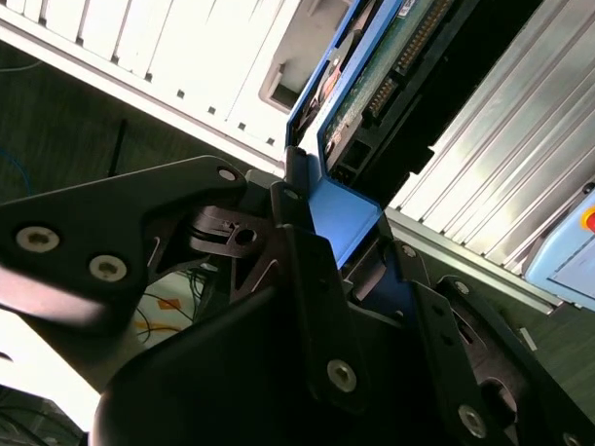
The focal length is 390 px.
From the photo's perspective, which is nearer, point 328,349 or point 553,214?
point 328,349

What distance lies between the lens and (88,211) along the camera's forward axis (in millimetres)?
78

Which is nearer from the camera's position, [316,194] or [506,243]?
[316,194]

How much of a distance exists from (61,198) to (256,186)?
0.05 m

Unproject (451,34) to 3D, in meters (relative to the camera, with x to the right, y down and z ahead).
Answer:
(0.045, -0.055, 0.111)

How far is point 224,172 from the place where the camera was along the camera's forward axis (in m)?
0.11

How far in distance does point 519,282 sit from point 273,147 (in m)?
0.44

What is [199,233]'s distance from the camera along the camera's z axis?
0.363 ft

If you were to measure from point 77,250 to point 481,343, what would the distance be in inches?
4.20

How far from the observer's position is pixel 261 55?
429 mm

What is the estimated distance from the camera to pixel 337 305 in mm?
83

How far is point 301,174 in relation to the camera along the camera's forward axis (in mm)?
148

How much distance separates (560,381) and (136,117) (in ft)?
7.90

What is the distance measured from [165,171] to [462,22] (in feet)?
0.31

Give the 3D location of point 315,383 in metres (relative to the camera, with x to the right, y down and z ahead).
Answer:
(0.003, 0.027, 0.065)

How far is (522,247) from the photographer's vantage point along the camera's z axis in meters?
0.56

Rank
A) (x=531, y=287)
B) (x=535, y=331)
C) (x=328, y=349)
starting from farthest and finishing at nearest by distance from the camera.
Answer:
1. (x=535, y=331)
2. (x=531, y=287)
3. (x=328, y=349)

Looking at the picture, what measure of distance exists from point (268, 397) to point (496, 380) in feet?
0.24

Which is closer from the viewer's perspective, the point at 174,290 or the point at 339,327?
the point at 339,327

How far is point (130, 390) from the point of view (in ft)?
0.19

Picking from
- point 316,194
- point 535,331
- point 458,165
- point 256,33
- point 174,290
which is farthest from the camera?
point 535,331

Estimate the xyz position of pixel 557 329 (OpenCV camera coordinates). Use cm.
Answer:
(124.5, 51.1, 181.9)

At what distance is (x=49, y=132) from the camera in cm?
133.1
